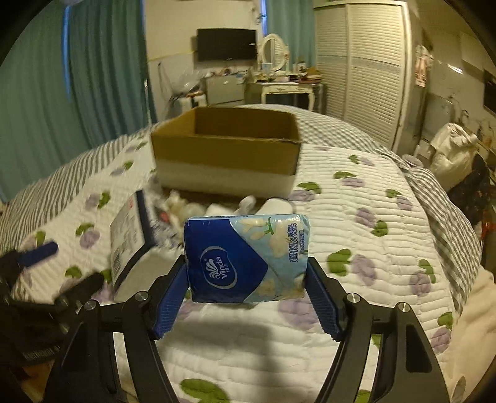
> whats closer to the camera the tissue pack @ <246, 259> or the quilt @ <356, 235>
The tissue pack
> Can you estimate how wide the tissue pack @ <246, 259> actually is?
66 millimetres
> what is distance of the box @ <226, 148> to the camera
234 millimetres
